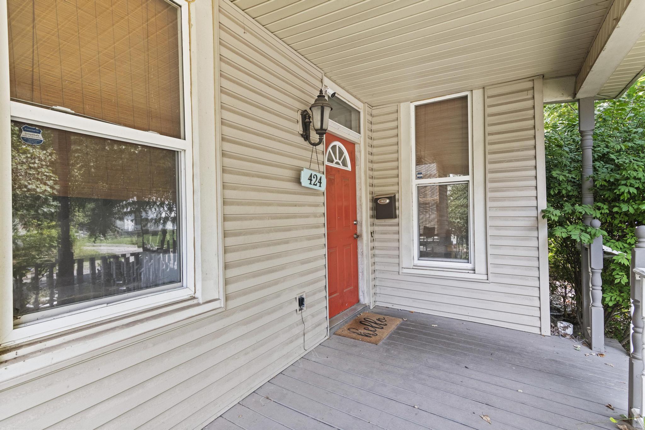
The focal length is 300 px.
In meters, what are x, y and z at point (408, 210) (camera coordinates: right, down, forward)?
(1.10, -0.06, 3.81)

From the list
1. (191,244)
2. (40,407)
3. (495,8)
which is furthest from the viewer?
(495,8)

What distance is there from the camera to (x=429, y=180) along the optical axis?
147 inches

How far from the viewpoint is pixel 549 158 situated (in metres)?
3.44

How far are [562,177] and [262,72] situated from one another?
3055 millimetres

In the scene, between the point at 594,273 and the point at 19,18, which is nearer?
the point at 19,18

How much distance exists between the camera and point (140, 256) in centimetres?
160

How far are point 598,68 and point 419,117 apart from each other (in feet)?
5.57

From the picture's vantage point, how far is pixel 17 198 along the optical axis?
121cm

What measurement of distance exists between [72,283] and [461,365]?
2697mm

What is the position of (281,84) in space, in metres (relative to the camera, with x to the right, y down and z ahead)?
(-0.35, -1.10, 2.51)

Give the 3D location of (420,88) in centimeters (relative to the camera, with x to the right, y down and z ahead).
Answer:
(114, -146, 346)

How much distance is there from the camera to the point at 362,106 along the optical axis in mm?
3846

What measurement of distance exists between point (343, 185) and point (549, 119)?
13.2 feet

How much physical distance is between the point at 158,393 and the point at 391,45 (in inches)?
117

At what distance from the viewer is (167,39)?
5.75ft

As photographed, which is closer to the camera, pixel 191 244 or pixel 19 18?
pixel 19 18

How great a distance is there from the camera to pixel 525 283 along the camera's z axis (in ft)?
10.4

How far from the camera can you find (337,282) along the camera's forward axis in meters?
3.43

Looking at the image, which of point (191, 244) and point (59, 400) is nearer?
point (59, 400)

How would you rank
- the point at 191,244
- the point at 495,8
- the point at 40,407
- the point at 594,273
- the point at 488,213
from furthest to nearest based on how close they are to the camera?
the point at 488,213
the point at 594,273
the point at 495,8
the point at 191,244
the point at 40,407

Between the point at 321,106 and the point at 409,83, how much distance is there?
4.32ft

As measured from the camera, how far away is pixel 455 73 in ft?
10.1
